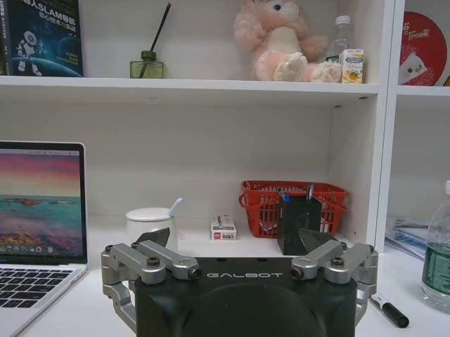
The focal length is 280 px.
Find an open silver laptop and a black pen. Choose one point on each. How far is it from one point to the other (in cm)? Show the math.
Open silver laptop: at (39, 210), depth ≈ 44.5 cm
Black pen: at (388, 310), depth ≈ 34.9 cm
Offset across the image ≈ 52.4 cm
Depth offset = 44.5 - 34.9 = 9.6 cm
Straight-line distance = √(offset across the image² + depth offset²) = √(52.4² + 9.6²) = 53.3 cm
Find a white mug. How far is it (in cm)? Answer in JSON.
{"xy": [151, 220], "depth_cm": 44.3}
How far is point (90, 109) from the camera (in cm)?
78.0
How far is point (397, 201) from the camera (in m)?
0.79
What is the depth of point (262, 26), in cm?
64.3
